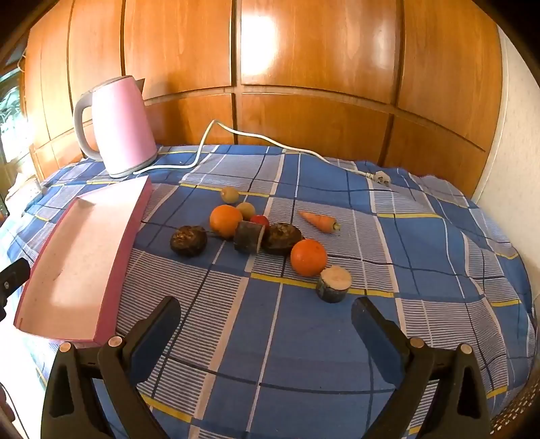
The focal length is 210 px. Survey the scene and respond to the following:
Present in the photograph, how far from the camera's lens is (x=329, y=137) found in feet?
1.459

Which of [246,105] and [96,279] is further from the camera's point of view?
[246,105]

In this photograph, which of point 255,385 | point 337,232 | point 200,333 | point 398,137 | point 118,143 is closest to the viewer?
point 255,385

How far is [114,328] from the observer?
0.143 meters

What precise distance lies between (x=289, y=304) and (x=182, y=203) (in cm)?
22.4

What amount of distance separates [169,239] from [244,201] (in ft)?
0.420

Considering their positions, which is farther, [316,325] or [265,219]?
[265,219]

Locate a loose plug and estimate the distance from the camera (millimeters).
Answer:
(381,176), 355 millimeters

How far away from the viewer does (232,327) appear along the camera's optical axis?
0.167 metres

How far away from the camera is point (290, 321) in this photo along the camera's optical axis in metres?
0.173

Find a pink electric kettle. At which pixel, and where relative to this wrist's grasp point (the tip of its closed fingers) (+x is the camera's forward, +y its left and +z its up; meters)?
(122, 128), offset (0.199, 0.314, 0.269)

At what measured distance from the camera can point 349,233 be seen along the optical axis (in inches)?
10.52

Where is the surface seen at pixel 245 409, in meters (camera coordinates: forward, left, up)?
(0.111, 0.015, -0.126)

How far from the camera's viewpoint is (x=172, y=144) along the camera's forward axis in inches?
20.80

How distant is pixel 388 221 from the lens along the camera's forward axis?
28.8 centimetres

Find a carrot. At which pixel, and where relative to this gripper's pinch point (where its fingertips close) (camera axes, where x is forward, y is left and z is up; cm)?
(319, 221), offset (13.5, -6.9, 5.5)

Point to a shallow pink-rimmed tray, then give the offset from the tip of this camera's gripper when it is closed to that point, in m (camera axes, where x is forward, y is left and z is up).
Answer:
(132, 230), offset (0.102, 0.175, 0.044)

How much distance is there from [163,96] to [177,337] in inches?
23.33

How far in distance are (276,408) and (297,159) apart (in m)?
0.401

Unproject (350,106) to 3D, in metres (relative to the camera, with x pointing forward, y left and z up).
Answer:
(0.382, -0.195, 0.298)

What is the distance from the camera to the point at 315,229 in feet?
0.888
